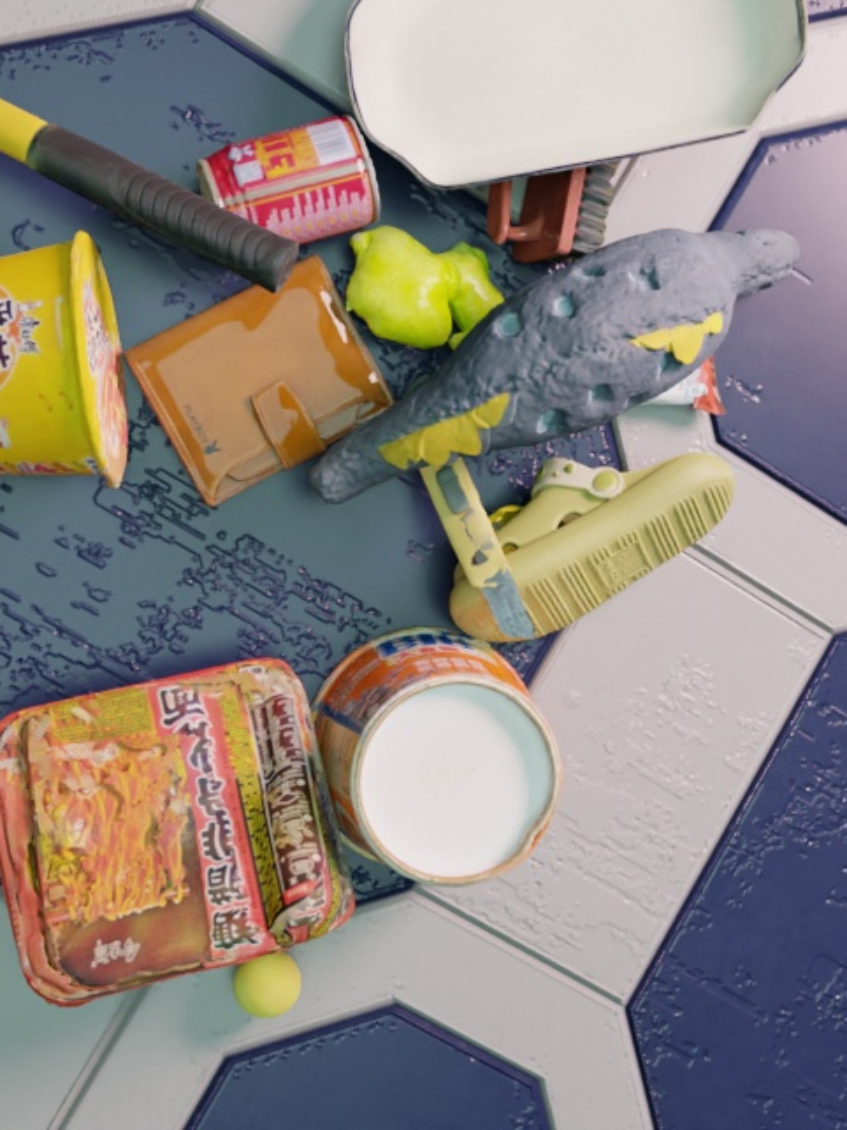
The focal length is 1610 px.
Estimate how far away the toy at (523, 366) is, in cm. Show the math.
Edge pixels: (310, 480), (795, 239)
True size ≈ 31.5 cm
Size in the image = √((795 − 310)² + (480 − 239)²) = 542 px
Depth = focal length × true size / size in the image = 1610 × 31.5 / 542 = 93.6 cm
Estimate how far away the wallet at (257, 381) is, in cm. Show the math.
Edge pixels: (163, 431), (357, 331)
True size ≈ 13.0 cm
Size in the image = √((357 − 163)² + (431 − 331)²) = 218 px
Depth = focal length × true size / size in the image = 1610 × 13.0 / 218 = 96.0 cm
